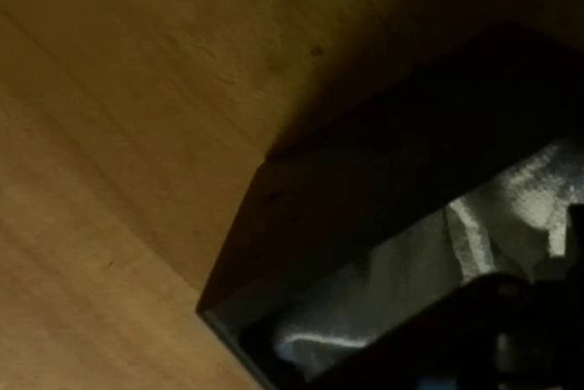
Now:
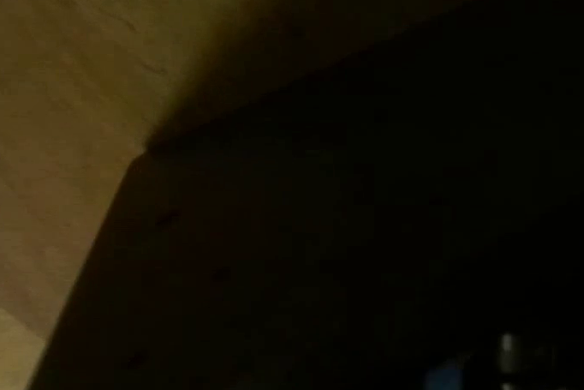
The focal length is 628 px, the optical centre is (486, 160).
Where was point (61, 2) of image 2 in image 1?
[171, 42]
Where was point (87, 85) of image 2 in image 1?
[188, 94]
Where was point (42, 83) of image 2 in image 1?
[161, 94]
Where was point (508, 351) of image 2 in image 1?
on the gripper
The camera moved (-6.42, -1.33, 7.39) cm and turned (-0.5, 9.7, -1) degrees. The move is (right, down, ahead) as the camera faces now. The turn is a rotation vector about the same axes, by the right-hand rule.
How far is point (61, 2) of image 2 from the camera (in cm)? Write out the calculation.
Match in image 1: (171, 42)
Lens distortion: small
Without the rotation = (171, 42) rotated by (0.5, -9.7, 1) degrees = (26, 16)
Parallax in x = 26 − 61 = -35 px
Pixels from centre = 26 − 486 = -460 px
Depth = (focal length × move right − pixels from centre × move ahead) / parallax = (628 × (-6.42) − (-460) × 7.39) / (-35) = (-4031.76 − (-3399.4)) / (-35) = -632.36 / (-35) = 18.1 cm
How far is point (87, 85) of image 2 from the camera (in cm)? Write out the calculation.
Match in image 1: (188, 94)
Lens distortion: small
Without the rotation = (188, 94) rotated by (0.5, -9.7, 1) degrees = (46, 75)
Parallax in x = 46 − 87 = -41 px
Pixels from centre = 46 − 486 = -440 px
Depth = (focal length × move right − pixels from centre × move ahead) / parallax = (628 × (-6.42) − (-440) × 7.39) / (-41) = (-4031.76 − (-3251.6)) / (-41) = -780.16 / (-41) = 19.0 cm
